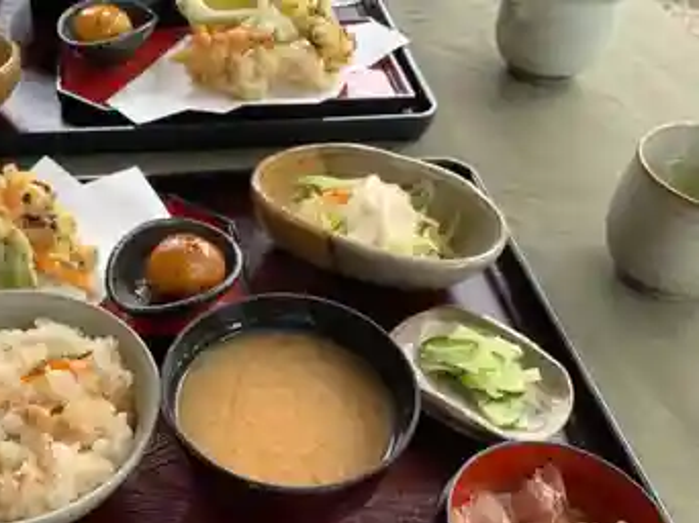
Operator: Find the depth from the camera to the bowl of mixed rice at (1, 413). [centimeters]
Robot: 60.5
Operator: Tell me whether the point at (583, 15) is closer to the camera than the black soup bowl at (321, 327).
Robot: no
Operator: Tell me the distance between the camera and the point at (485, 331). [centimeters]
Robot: 66.9
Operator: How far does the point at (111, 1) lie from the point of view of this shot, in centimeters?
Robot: 88.9
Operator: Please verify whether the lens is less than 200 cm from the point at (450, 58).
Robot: yes
